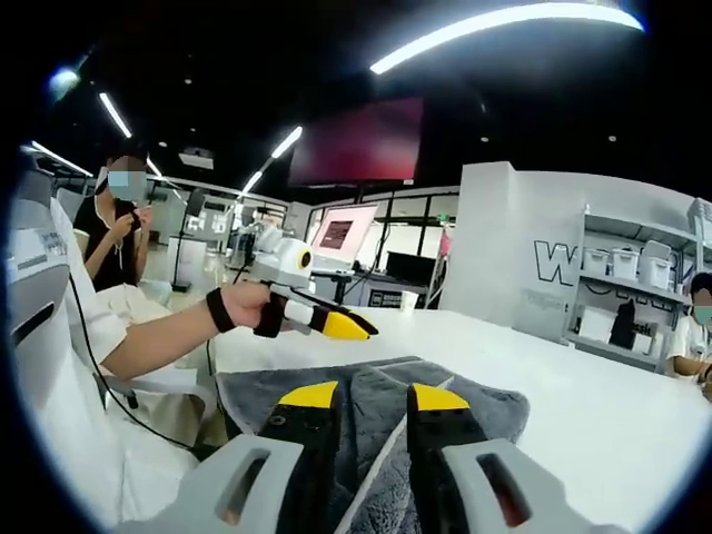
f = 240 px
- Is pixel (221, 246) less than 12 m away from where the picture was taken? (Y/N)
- Y
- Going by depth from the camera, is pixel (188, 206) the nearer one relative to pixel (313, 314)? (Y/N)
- N
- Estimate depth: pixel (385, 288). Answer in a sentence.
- Pixel (385, 288) sits about 2.6 m away.
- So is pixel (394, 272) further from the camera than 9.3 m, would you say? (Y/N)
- N
